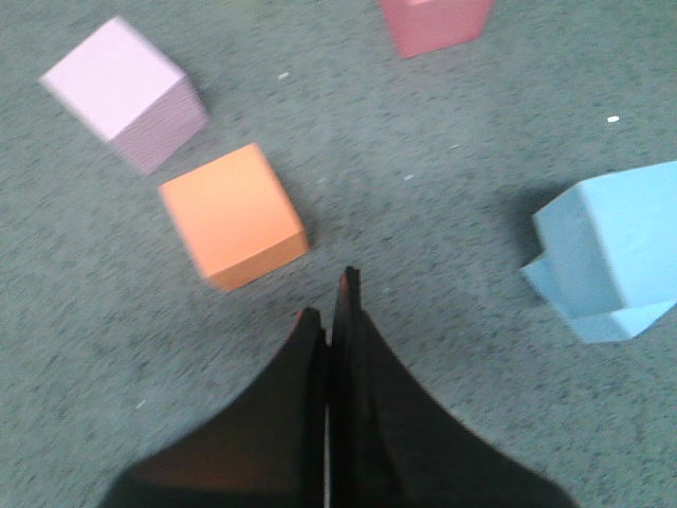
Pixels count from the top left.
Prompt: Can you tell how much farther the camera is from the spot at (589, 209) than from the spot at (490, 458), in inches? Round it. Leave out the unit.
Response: 7

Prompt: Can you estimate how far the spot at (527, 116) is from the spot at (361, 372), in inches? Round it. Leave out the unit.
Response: 13

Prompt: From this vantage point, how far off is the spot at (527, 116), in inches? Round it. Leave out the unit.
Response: 15

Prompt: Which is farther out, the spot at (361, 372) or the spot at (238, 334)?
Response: spot at (238, 334)

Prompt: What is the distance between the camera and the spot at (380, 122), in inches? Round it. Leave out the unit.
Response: 15

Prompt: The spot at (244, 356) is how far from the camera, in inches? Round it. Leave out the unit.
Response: 13

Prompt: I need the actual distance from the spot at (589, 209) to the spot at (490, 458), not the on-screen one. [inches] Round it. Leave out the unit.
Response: 8

